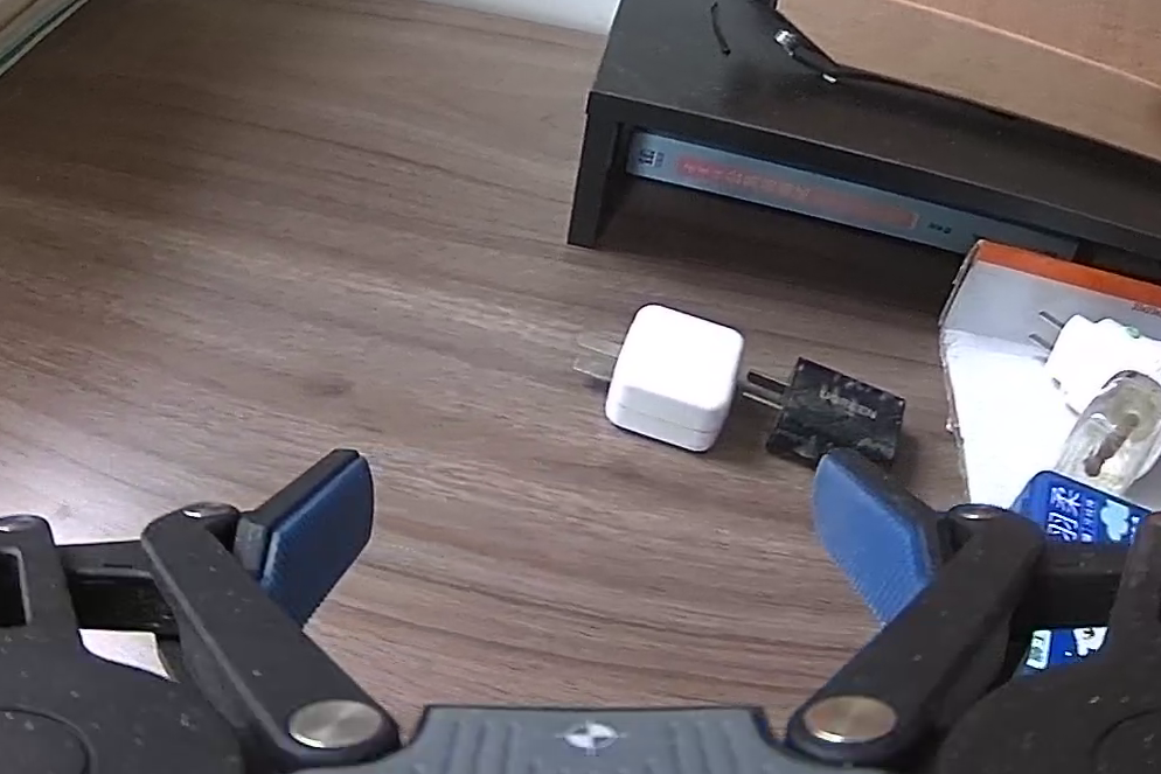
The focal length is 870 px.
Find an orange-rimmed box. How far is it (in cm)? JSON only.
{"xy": [1012, 418], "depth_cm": 32.8}
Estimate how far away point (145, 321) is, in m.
0.302
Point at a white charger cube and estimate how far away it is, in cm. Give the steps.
Position in the image: (681, 365)
Edge pixels: (656, 438), (695, 317)
Size in the image = sqrt((695 - 656)**2 + (438 - 317)**2) = 127 px
True size ~ 4.4 cm
Distance from the camera = focal length * true size / size in the image = 870 * 4.4 / 127 = 30.1 cm
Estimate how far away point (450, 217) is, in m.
0.376
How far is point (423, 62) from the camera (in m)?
0.472
